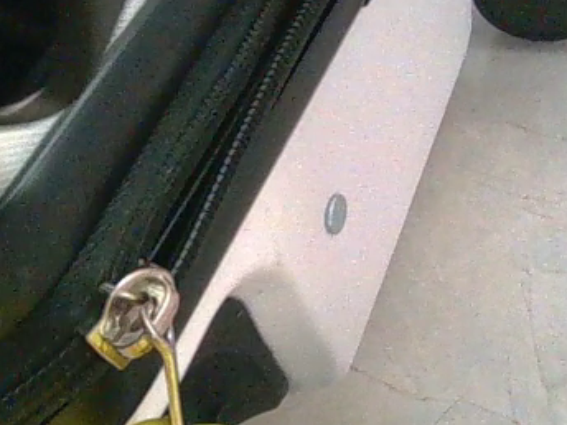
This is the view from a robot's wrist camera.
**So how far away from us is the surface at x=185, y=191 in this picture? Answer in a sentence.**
Relative to the camera, the surface at x=185, y=191 sits at a depth of 11.5 centimetres.

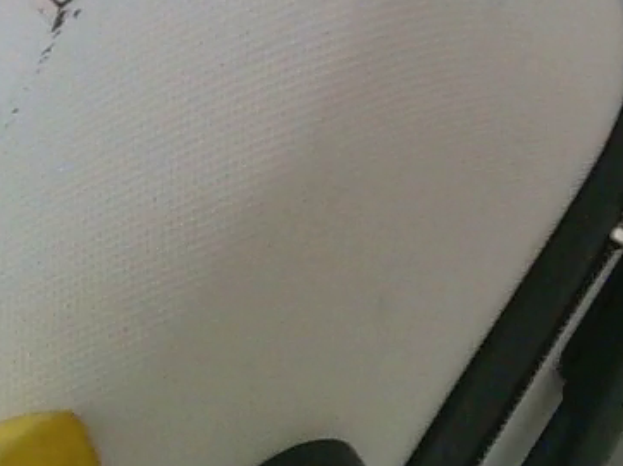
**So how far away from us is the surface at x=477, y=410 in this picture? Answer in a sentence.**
Relative to the camera, the surface at x=477, y=410 sits at a depth of 12.2 centimetres.

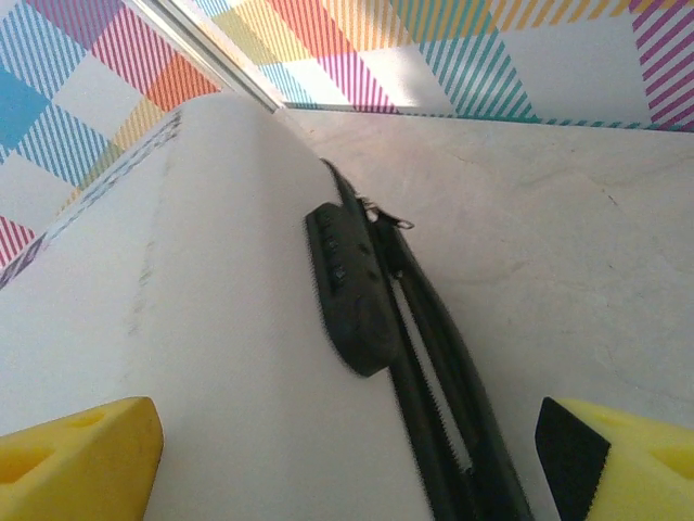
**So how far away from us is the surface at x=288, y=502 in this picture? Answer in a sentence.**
Relative to the camera, the surface at x=288, y=502 sits at a depth of 9.4 centimetres.

